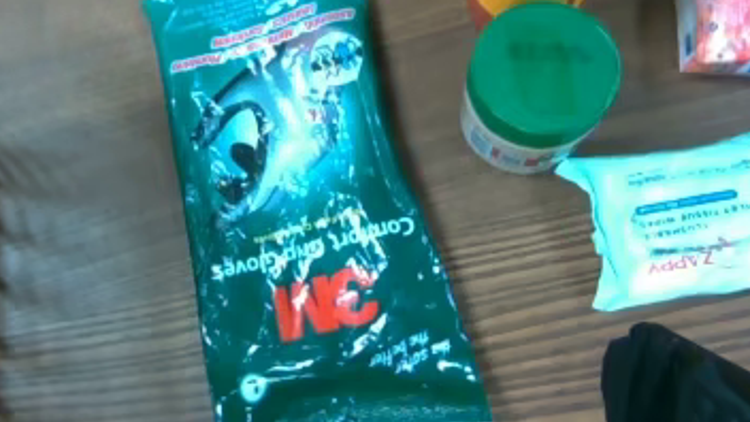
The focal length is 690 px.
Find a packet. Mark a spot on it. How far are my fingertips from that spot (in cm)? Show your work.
Where the fingertips would meet: at (282, 361), depth ≈ 9.5 cm
Packet: at (716, 214), depth ≈ 33.5 cm
Ahead = object depth - fingertip depth = 33.5 - 9.5 = 24.0 cm
Right of the fingertips ≈ 21.0 cm
Down from the fingertips ≈ 1.4 cm
Straight-line distance = √(ahead² + right² + down²) = √(24.0² + 21.0² + 1.4²) = 31.9 cm
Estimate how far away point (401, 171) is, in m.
0.379
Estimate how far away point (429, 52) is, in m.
0.417
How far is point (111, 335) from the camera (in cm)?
40.5
